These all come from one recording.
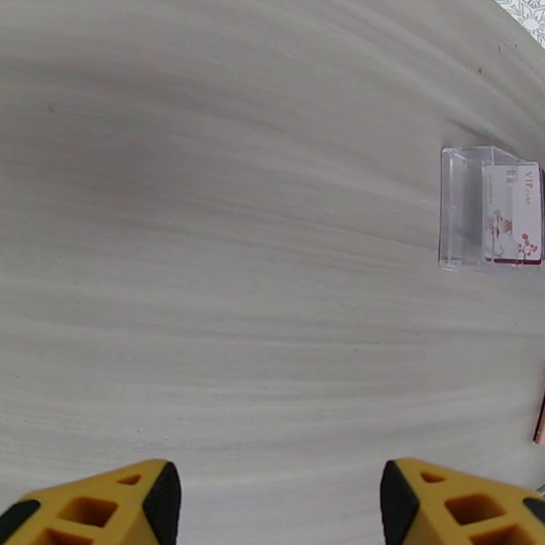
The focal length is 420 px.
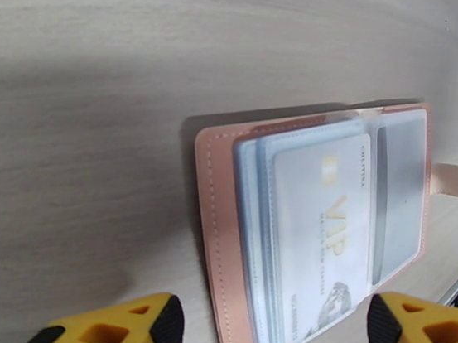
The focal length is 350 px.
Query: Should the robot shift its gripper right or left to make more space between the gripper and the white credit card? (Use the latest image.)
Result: left
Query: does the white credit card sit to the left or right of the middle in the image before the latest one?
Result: right
